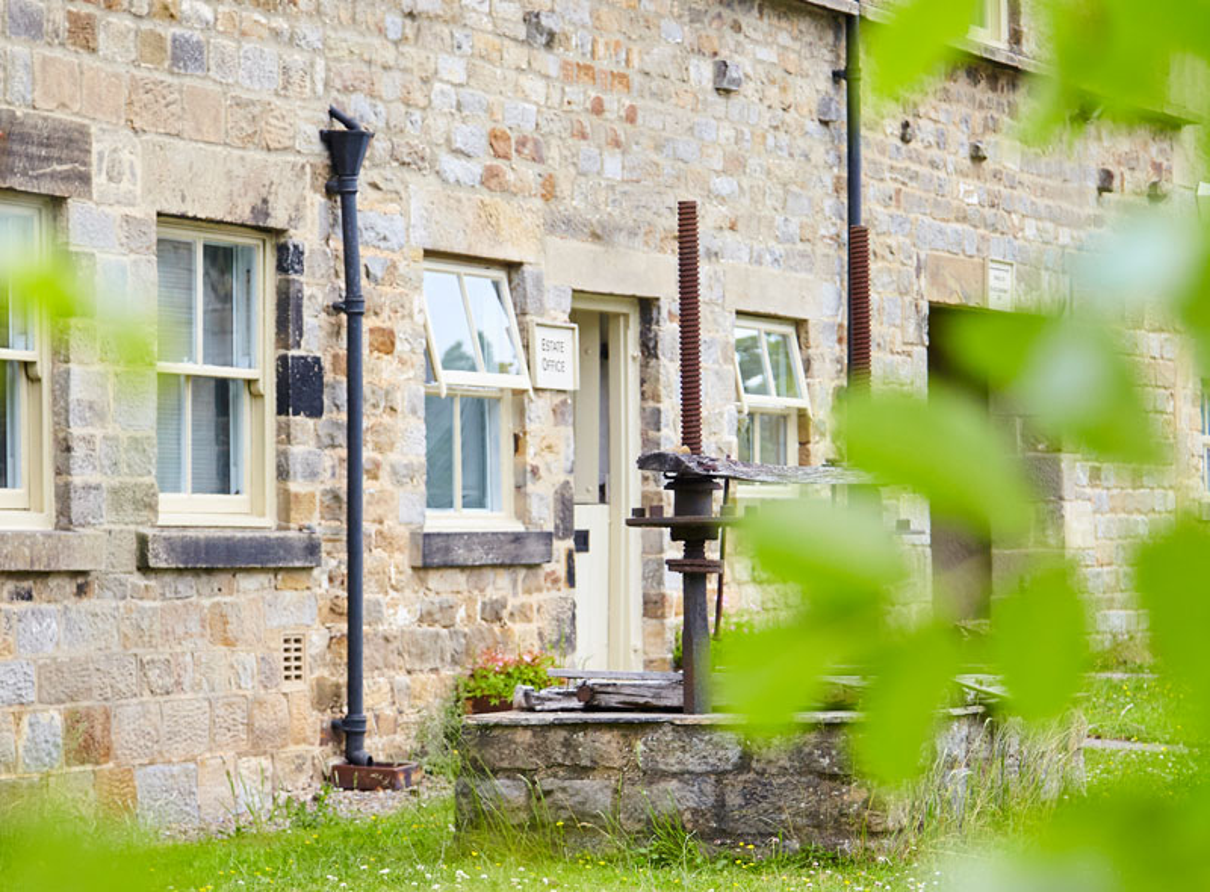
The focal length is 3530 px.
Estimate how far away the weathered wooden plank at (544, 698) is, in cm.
1273.0
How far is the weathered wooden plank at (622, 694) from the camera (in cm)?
1248.1
